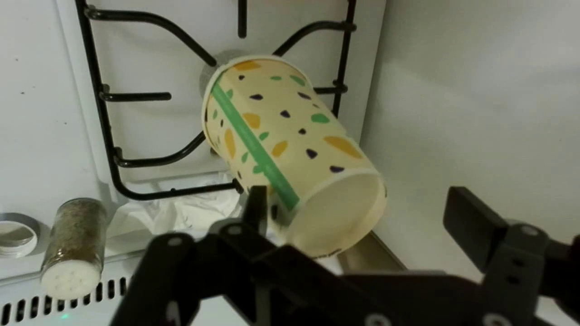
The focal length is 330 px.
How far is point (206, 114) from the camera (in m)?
0.222
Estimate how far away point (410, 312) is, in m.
0.082
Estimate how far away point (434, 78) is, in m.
0.317
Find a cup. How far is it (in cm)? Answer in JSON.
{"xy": [274, 131], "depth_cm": 17.4}
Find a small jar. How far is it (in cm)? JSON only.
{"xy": [71, 268], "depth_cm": 25.8}
